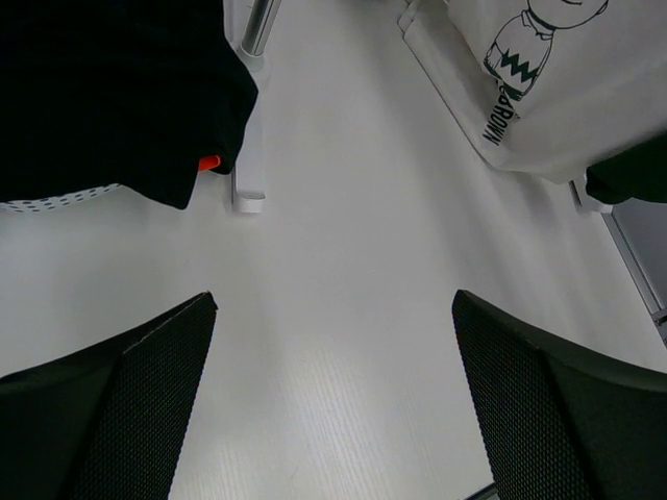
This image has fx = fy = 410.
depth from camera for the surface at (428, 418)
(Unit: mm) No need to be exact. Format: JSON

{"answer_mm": 413}

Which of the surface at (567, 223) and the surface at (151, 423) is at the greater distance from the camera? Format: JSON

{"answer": "surface at (567, 223)"}

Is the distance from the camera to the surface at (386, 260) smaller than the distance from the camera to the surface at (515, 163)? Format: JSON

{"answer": true}

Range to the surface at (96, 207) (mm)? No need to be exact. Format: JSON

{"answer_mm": 363}

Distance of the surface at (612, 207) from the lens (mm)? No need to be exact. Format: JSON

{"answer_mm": 632}

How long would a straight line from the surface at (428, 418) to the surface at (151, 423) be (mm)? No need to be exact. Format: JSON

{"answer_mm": 364}

